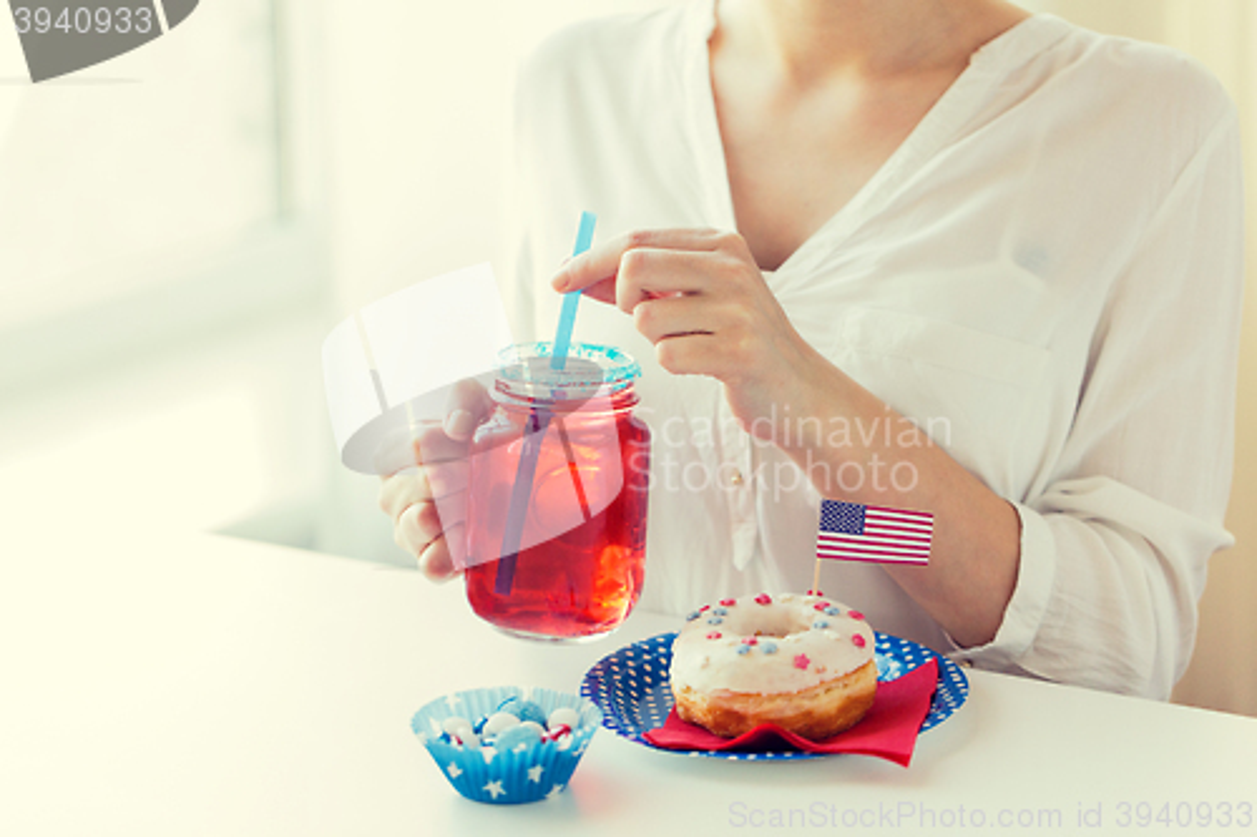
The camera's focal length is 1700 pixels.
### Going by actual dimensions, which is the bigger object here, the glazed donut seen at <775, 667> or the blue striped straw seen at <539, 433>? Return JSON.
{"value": "blue striped straw"}

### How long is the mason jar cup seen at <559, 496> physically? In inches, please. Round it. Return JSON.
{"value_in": 5}

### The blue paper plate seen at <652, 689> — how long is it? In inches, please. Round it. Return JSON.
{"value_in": 7}

